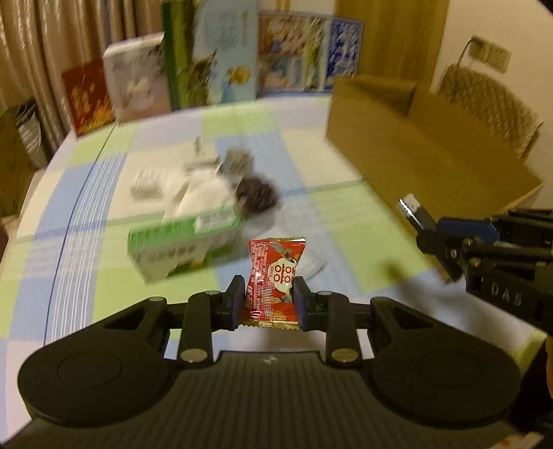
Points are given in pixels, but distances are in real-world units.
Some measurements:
how far is it the point at x=259, y=225 to the point at x=100, y=181
286 mm
From the camera's viewpoint, is the point at x=263, y=127 closer in than the point at x=100, y=181?
no
depth from camera for the point at x=432, y=334
62 mm
